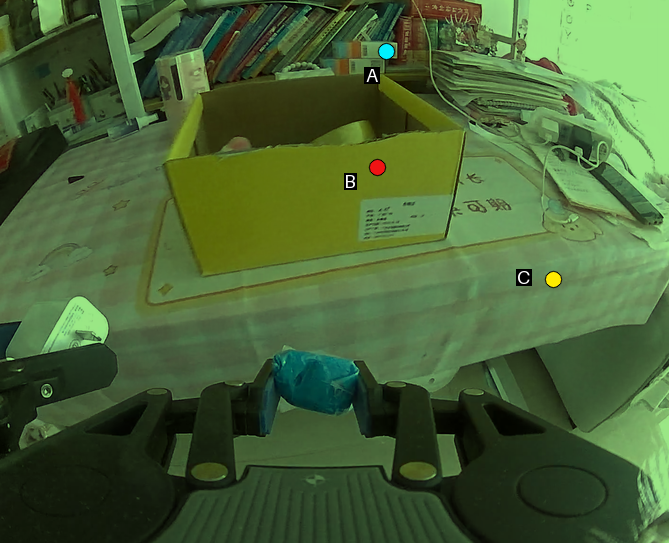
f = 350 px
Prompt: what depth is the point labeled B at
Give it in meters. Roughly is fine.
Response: 0.28 m.

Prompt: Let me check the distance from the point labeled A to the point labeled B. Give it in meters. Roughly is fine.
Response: 0.63 m.

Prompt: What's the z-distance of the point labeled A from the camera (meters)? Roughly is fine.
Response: 0.72 m.

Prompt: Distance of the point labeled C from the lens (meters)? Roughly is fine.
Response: 0.34 m.

